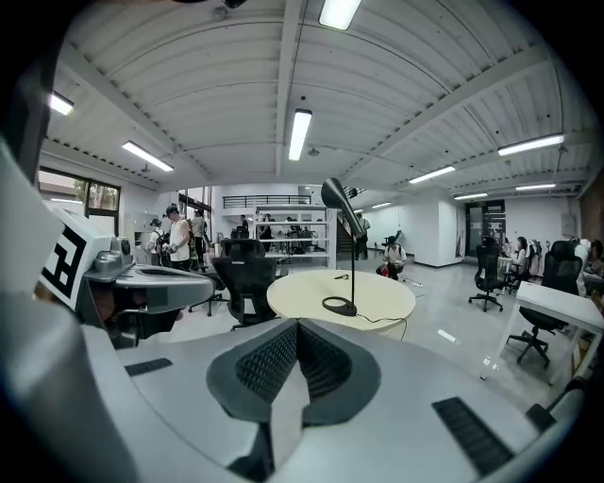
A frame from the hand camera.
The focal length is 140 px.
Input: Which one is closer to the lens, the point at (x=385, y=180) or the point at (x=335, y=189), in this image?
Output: The point at (x=335, y=189).
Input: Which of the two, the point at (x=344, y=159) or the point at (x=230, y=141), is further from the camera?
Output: The point at (x=344, y=159).
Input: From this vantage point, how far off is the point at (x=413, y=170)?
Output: 3.00m.
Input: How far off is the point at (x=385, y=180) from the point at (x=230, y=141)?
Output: 4.57m.
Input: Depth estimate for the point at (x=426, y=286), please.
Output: 2.64m.
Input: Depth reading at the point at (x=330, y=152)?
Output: 2.78m.
